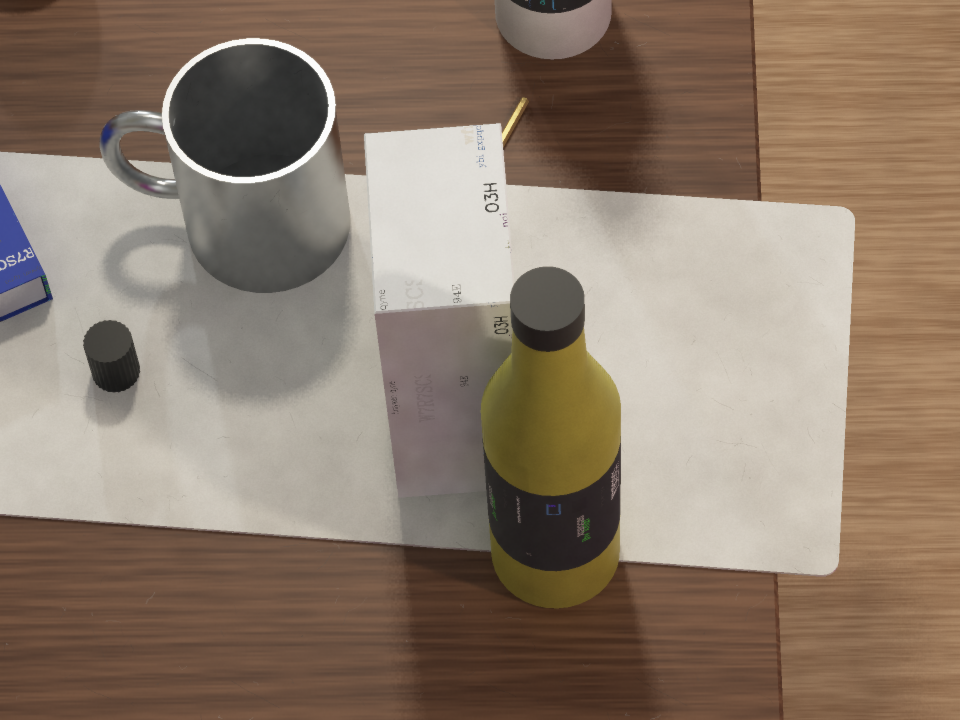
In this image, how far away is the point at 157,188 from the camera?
151.5cm

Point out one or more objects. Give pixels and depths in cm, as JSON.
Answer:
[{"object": "cap", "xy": [111, 356], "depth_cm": 146.7}, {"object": "box", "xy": [439, 295], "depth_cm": 130.9}]

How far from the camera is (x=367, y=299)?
151.2 centimetres

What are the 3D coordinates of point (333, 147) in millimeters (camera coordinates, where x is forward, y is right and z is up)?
(1455, -69, 100)

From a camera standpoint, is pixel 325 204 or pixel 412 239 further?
pixel 325 204

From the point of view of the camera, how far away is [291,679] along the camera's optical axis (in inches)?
55.77

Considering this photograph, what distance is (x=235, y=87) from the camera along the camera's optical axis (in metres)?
1.495

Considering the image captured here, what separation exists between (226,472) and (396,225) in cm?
19.8

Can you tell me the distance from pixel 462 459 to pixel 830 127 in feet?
3.204

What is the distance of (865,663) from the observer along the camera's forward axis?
6.967ft

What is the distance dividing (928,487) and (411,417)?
0.873 metres

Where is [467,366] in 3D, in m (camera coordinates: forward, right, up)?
(1.352, -0.005, -0.003)

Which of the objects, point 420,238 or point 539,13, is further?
point 539,13

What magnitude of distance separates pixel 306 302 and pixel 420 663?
200 mm

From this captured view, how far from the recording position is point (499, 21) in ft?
5.190

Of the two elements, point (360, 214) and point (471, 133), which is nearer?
point (471, 133)

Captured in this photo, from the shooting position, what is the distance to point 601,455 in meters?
1.314

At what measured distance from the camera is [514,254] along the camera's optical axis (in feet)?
4.991
